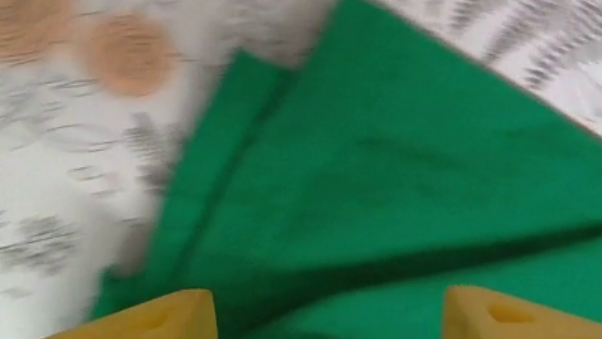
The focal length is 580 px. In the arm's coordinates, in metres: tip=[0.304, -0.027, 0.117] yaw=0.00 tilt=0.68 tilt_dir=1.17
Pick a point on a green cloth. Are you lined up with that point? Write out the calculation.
Green cloth: at (433, 190)
Going straight down, the gripper lands at: (235, 258)
Gap right in the image ≈ 0.069 m
Gap up in the image ≈ 0.021 m
Image right, in the arm's axes = (cos(yaw), sin(yaw)) = (cos(0.00), sin(0.00)) = (1.000, 0.000)
Image up, in the arm's axes = (-sin(yaw), cos(yaw)) = (0.000, 1.000)
Move = gap right * image right + gap up * image up = 0.069 * (1.000, 0.000) + 0.021 * (0.000, 1.000) = (0.069, 0.021) m
Target = tip + move = (0.304, -0.027) + (0.069, 0.021) = (0.373, -0.006) m
Distance to move = sqrt(0.069^2 + 0.021^2) = 0.072 m
Lined up (within 0.02 m)? 0.072 >= 0.02, so no
